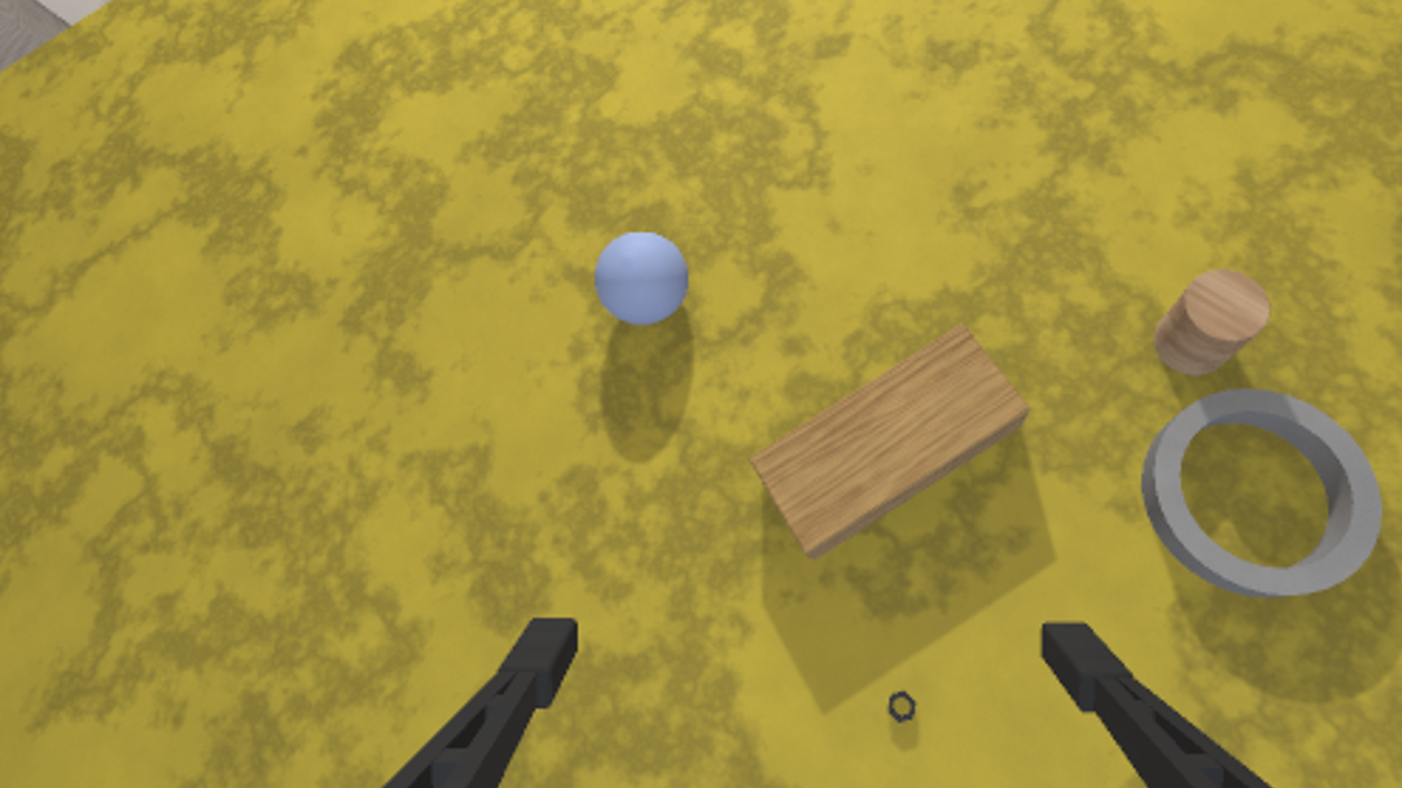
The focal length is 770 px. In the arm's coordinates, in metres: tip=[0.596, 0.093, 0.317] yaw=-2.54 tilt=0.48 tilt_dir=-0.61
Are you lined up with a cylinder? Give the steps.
Cylinder: pixel (1210, 321)
Going straight down, the gripper lands at: (873, 634)
Offset right in the picture: about 0.173 m
Offset up in the picture: about 0.144 m
Picture right, in the arm's axes = (cos(yaw), sin(yaw)) = (cos(-2.54), sin(-2.54)) = (-0.824, -0.566)
Picture up, in the arm's axes = (-sin(yaw), cos(yaw)) = (0.566, -0.824)
Move = offset right * picture right + offset up * picture up = 0.173 * (-0.824, -0.566) + 0.144 * (0.566, -0.824) = (-0.061, -0.217) m
Goal = tip + move = (0.596, 0.093) + (-0.061, -0.217) = (0.535, -0.124) m
Distance to move = sqrt((-0.061)^2 + (-0.217)^2) = 0.225 m
Lined up (within 0.02 m)? 0.225 >= 0.02, so no
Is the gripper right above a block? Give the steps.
Block: pixel (887, 440)
Going straight down, the gripper lands at: (873, 634)
Offset right in the picture: about 0.013 m
Offset up in the picture: about 0.094 m
Picture right, in the arm's axes = (cos(yaw), sin(yaw)) = (cos(-2.54), sin(-2.54)) = (-0.824, -0.566)
Picture up, in the arm's axes = (-sin(yaw), cos(yaw)) = (0.566, -0.824)
Move = offset right * picture right + offset up * picture up = 0.013 * (-0.824, -0.566) + 0.094 * (0.566, -0.824) = (0.042, -0.085) m
Goal = tip + move = (0.596, 0.093) + (0.042, -0.085) = (0.638, 0.008) m
Distance to move = sqrt(0.042^2 + (-0.085)^2) = 0.095 m
Lined up (within 0.02 m)? 0.095 >= 0.02, so no
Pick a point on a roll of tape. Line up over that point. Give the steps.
Roll of tape: pixel (1315, 446)
Going straight down, the gripper lands at: (873, 634)
Offset right in the picture: about 0.224 m
Offset up in the picture: about 0.090 m
Picture right, in the arm's axes = (cos(yaw), sin(yaw)) = (cos(-2.54), sin(-2.54)) = (-0.824, -0.566)
Picture up, in the arm's axes = (-sin(yaw), cos(yaw)) = (0.566, -0.824)
Move = offset right * picture right + offset up * picture up = 0.224 * (-0.824, -0.566) + 0.090 * (0.566, -0.824) = (-0.134, -0.201) m
Goal = tip + move = (0.596, 0.093) + (-0.134, -0.201) = (0.462, -0.108) m
Distance to move = sqrt((-0.134)^2 + (-0.201)^2) = 0.242 m
Lined up already (within 0.02 m)? 0.242 >= 0.02, so no
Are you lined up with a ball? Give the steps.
Ball: pixel (641, 279)
Going straight down, the gripper lands at: (873, 634)
Offset right in the picture: about -0.122 m
Offset up in the picture: about 0.189 m
Picture right, in the arm's axes = (cos(yaw), sin(yaw)) = (cos(-2.54), sin(-2.54)) = (-0.824, -0.566)
Picture up, in the arm's axes = (-sin(yaw), cos(yaw)) = (0.566, -0.824)
Move = offset right * picture right + offset up * picture up = -0.122 * (-0.824, -0.566) + 0.189 * (0.566, -0.824) = (0.208, -0.087) m
Goal = tip + move = (0.596, 0.093) + (0.208, -0.087) = (0.804, 0.006) m
Distance to move = sqrt(0.208^2 + (-0.087)^2) = 0.225 m
Lined up (within 0.02 m)? 0.225 >= 0.02, so no
